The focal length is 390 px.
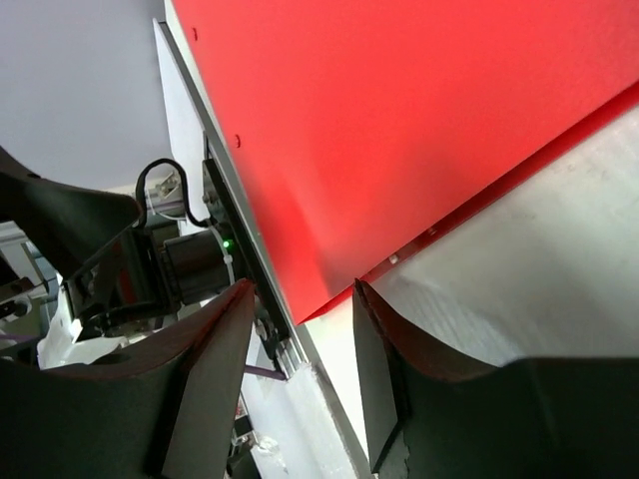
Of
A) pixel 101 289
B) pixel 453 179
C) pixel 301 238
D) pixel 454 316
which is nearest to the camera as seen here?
pixel 453 179

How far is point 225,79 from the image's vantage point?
22.8cm

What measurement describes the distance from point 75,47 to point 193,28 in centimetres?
28.7

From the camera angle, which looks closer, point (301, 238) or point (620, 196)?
point (620, 196)

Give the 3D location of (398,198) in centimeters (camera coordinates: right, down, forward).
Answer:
(2.4, -1.5, 11.9)

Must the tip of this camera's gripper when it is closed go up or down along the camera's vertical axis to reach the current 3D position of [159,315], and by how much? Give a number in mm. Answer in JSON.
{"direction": "down", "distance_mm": 40}

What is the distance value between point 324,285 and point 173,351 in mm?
105

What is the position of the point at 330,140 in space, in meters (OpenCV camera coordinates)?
(0.004, -0.039, 0.144)

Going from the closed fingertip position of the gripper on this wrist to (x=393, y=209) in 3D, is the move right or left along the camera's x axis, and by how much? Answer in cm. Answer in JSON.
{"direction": "right", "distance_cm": 3.0}

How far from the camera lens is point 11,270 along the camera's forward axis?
23.3 cm

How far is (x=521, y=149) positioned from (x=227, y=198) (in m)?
0.311

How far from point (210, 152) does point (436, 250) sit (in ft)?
1.056

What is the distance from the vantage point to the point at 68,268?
23.5 centimetres

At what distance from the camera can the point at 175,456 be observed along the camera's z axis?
71mm

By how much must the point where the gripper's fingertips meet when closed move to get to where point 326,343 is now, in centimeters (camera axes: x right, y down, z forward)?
(1.1, 4.5, 9.5)

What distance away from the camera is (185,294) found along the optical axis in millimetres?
332

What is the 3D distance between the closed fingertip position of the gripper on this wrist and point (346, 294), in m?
0.034

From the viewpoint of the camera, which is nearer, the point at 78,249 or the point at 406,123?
the point at 406,123

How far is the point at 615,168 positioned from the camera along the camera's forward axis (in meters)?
0.075

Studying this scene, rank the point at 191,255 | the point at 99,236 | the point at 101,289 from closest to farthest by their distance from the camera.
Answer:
the point at 99,236, the point at 101,289, the point at 191,255

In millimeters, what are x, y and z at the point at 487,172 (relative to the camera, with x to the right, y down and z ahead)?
(38, -17, 89)

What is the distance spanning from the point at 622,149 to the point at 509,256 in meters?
0.037

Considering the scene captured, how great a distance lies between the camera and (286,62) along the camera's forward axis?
16.1 cm

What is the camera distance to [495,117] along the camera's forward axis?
8.5cm

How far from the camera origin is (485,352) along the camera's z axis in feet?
0.392

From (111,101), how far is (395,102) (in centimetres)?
52.9
